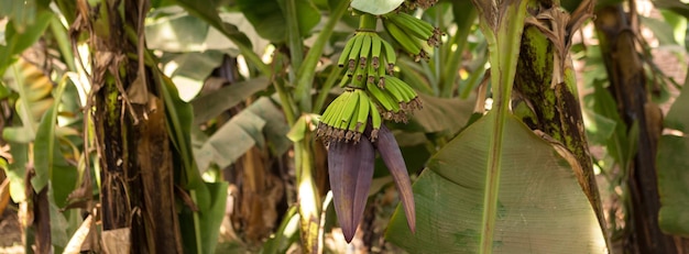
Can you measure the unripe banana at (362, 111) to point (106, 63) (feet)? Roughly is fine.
5
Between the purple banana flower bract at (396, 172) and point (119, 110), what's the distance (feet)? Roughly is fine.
5
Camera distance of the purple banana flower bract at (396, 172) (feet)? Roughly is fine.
8
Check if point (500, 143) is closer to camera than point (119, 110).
Yes
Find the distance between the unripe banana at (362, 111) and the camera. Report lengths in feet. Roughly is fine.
8
